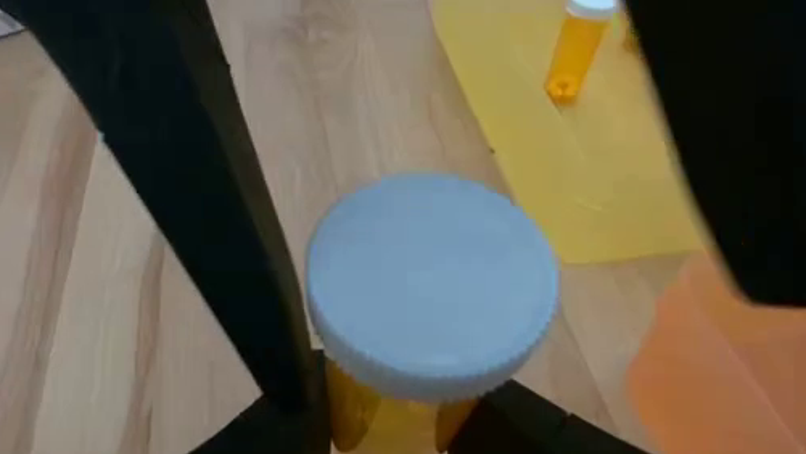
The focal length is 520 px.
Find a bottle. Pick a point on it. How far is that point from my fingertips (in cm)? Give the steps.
Where the fingertips would meet: at (382, 369), depth ≈ 10.9 cm
Bottle: at (567, 78), depth ≈ 32.1 cm
Forward = object depth − fingertip depth = 32.1 − 10.9 = 21.2 cm
Right of the fingertips ≈ 13.6 cm
Down from the fingertips ≈ -14.4 cm
Total distance = √(forward² + right² + down²) = √(21.2² + 13.6² + (-14.4)²) = 29.0 cm
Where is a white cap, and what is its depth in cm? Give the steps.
Position in the image: (435, 269)
Edge pixels: (308, 288), (557, 288)
Apparent size = 557 − 308 = 249 px
Real size ≈ 2.6 cm
Depth = focal length × real size ÷ apparent size = 520 × 2.6 ÷ 249 = 5.4 cm
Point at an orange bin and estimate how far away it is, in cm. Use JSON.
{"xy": [736, 375], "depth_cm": 15.5}
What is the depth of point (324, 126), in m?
0.322
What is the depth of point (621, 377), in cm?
22.3
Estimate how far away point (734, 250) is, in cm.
6.3
